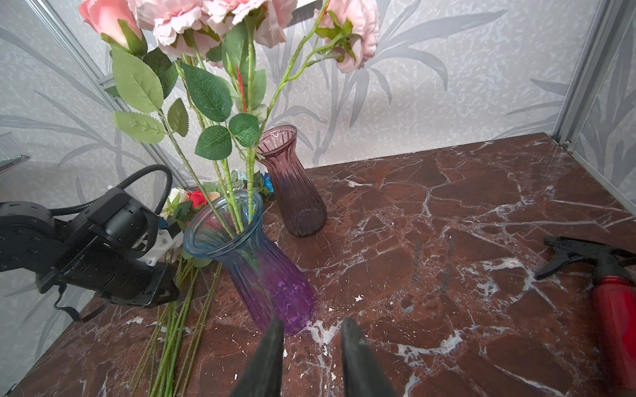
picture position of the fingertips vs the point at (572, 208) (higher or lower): Lower.
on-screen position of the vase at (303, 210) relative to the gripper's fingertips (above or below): Above.
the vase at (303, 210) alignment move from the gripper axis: 0.8 cm to the left, 14.1 cm down.
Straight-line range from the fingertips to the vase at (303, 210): 37.5 cm.
